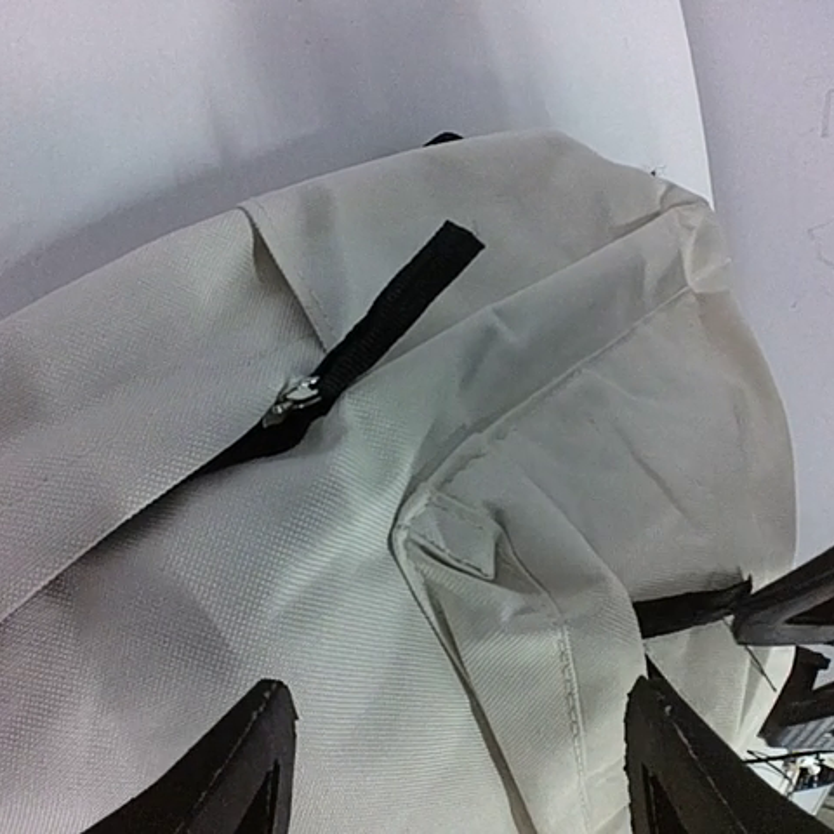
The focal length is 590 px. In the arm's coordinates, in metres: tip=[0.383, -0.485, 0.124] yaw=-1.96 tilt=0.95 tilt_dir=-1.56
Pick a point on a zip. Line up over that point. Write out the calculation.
Zip: pixel (311, 395)
Where the gripper would land: (340, 643)
Gap right in the image: about 0.009 m, after correcting for the viewing angle (in raw pixels, the point is left of the landing spot)
Gap up in the image: about 0.050 m
Image right, in the arm's axes = (cos(yaw), sin(yaw)) = (cos(-1.96), sin(-1.96)) = (-0.379, -0.925)
Image up, in the arm's axes = (-sin(yaw), cos(yaw)) = (0.925, -0.379)
Move = gap right * image right + gap up * image up = 0.009 * (-0.379, -0.925) + 0.050 * (0.925, -0.379) = (0.043, -0.027) m
Target = tip + move = (0.383, -0.485) + (0.043, -0.027) = (0.426, -0.512) m
Length of the move = sqrt(0.043^2 + (-0.027)^2) = 0.051 m
Lined up already (within 0.02 m)? 0.051 >= 0.02, so no
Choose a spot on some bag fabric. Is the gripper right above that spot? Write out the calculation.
Bag fabric: pixel (565, 452)
Where the gripper would land: (340, 643)
Gap right in the image: about 0.074 m
Gap up in the image: about 0.029 m
Image right, in the arm's axes = (cos(yaw), sin(yaw)) = (cos(-1.96), sin(-1.96)) = (-0.379, -0.925)
Image up, in the arm's axes = (-sin(yaw), cos(yaw)) = (0.925, -0.379)
Move = gap right * image right + gap up * image up = 0.074 * (-0.379, -0.925) + 0.029 * (0.925, -0.379) = (-0.001, -0.079) m
Target = tip + move = (0.383, -0.485) + (-0.001, -0.079) = (0.382, -0.564) m
Length of the move = sqrt((-0.001)^2 + (-0.079)^2) = 0.079 m
Lined up (within 0.02 m)? 0.079 >= 0.02, so no
